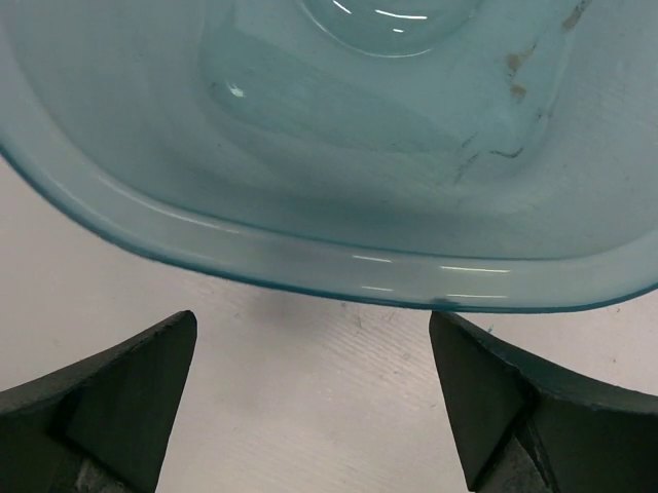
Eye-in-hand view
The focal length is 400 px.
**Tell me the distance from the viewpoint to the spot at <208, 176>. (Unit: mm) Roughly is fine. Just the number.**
193

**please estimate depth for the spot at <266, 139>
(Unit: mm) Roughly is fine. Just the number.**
193

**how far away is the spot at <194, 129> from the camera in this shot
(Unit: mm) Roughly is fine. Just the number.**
192

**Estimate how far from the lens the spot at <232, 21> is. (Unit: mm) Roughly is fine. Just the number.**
183

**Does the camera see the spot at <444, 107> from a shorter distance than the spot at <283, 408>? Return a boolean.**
true

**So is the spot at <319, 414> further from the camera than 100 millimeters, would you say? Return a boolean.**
true

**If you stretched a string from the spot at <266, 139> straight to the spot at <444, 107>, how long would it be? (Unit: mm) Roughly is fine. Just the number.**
86

